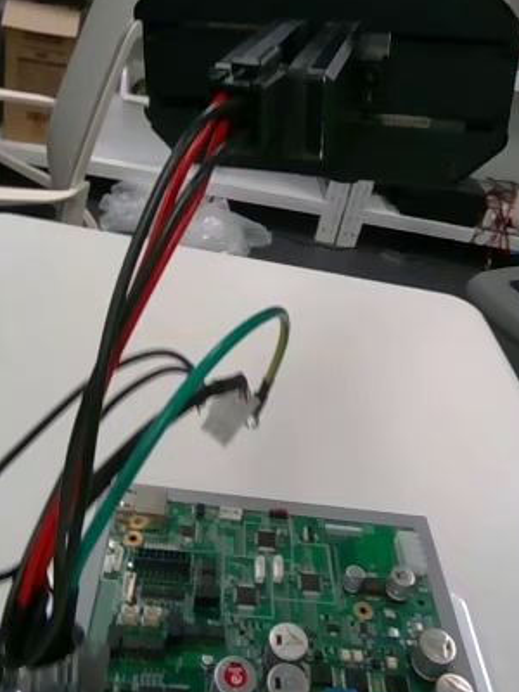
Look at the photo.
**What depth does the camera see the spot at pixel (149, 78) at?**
Around 21.6 centimeters.

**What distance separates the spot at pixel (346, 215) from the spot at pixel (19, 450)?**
Around 238.6 centimeters.

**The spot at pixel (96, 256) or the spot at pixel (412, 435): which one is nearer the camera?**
The spot at pixel (412, 435).

